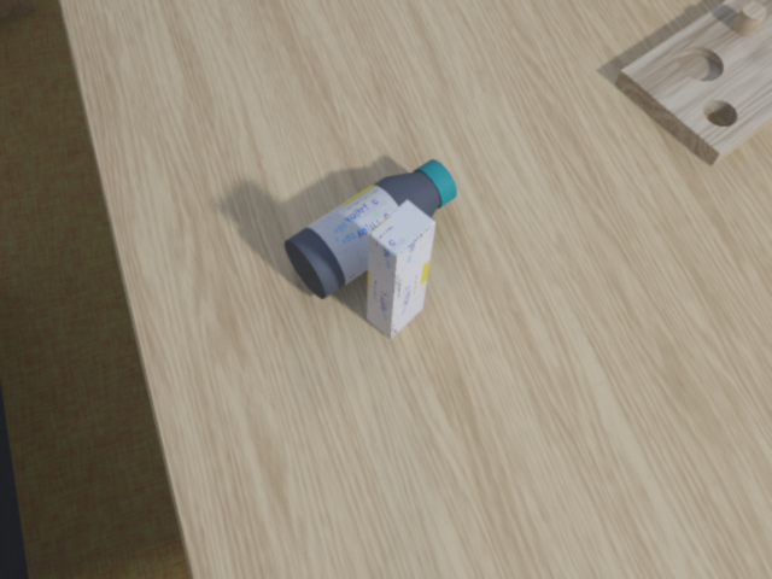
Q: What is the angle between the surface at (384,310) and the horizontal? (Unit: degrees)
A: 90
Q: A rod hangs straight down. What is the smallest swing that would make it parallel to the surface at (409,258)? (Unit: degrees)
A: 0
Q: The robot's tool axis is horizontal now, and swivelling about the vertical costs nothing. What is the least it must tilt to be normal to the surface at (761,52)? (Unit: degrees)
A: 90
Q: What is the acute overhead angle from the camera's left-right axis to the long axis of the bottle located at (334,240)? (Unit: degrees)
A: 39
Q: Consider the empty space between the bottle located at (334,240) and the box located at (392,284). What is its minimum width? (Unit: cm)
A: 1.6
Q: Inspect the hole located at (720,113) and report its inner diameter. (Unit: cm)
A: 2.4
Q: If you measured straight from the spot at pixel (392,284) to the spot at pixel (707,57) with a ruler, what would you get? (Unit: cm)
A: 33.6
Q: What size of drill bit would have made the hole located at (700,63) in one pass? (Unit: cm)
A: 3.3
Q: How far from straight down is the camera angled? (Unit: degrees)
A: 27
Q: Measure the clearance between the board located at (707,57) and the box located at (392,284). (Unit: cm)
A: 23.2
